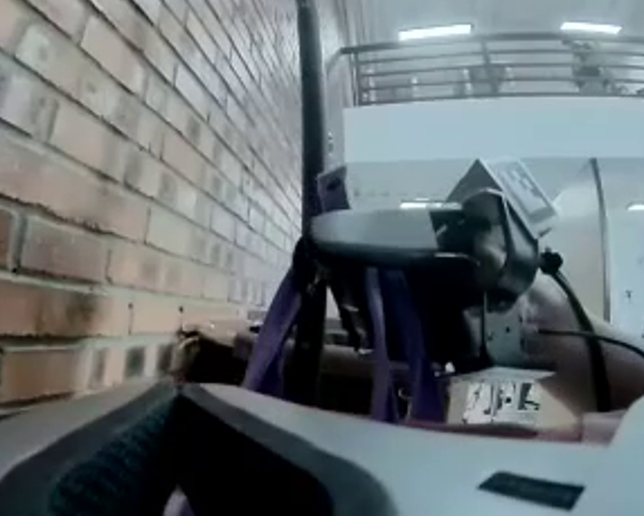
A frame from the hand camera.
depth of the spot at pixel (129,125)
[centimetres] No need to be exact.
Maybe 34 cm.

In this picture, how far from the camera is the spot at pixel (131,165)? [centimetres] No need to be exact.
Estimated at 36 cm.

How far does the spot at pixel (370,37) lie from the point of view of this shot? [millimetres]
Looks like 5391 mm.

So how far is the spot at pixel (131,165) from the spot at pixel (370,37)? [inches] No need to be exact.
Roughly 247 in in a straight line.

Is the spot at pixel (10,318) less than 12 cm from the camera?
No

